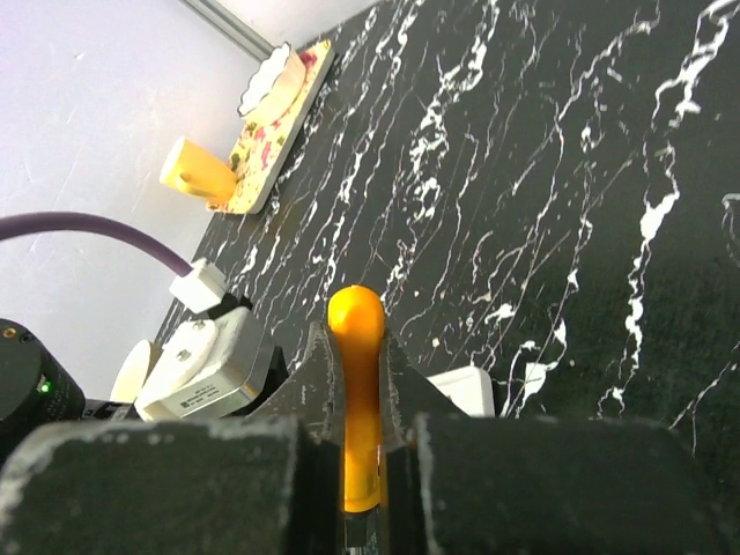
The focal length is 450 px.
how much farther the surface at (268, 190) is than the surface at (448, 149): 252 millimetres
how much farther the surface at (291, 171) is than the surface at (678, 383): 419 millimetres
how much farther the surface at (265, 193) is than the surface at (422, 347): 319 millimetres
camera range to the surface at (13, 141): 653 millimetres
